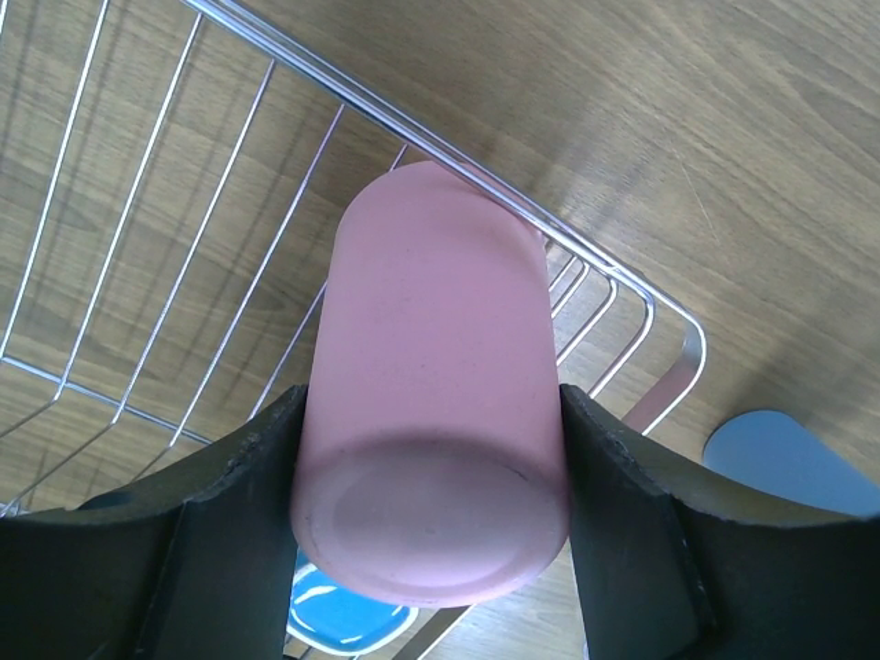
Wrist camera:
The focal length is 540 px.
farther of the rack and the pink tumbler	rack
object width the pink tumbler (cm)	5.8
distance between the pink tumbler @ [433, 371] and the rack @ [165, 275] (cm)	22.4
